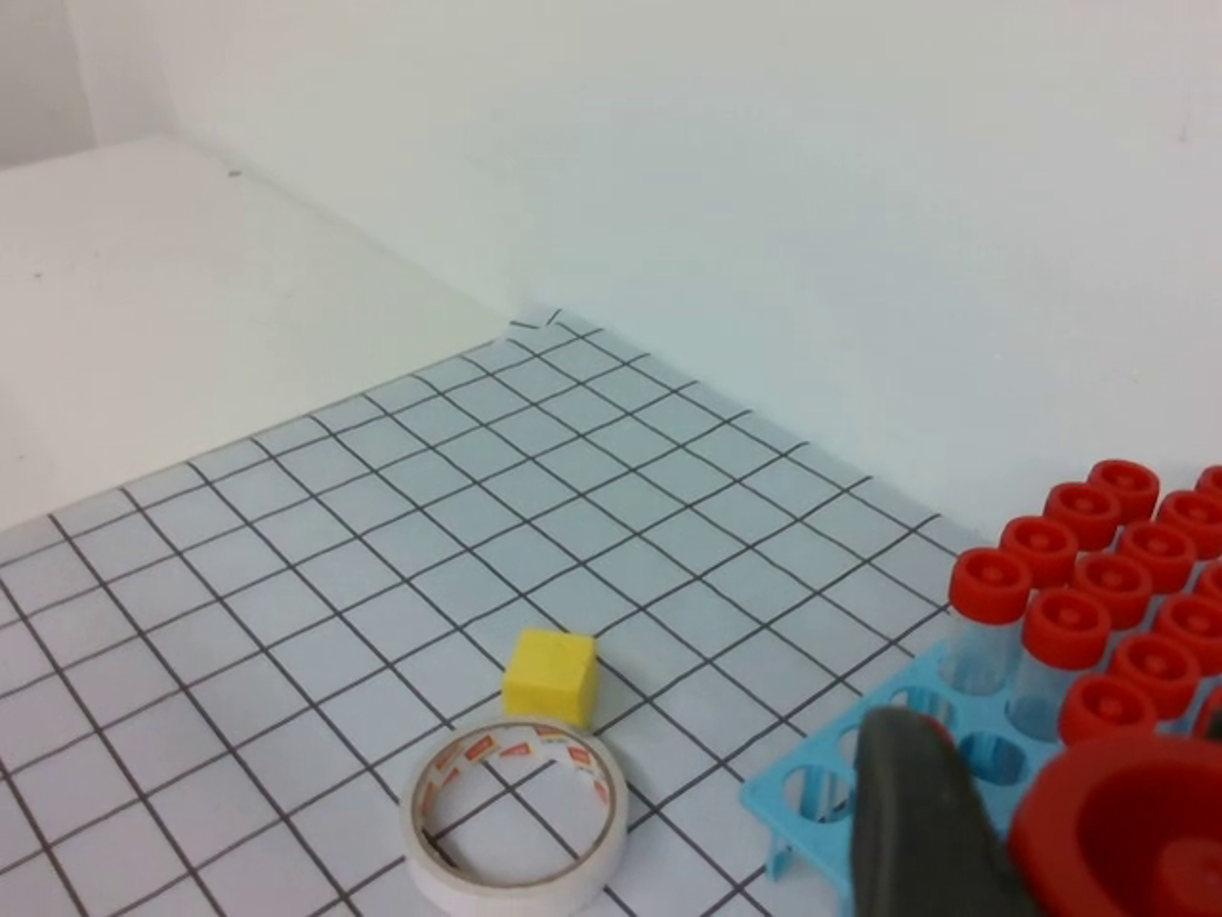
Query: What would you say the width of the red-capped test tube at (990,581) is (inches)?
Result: roughly 1.0 in
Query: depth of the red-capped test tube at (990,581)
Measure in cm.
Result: roughly 43.1 cm
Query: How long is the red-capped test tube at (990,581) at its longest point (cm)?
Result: roughly 5.8 cm
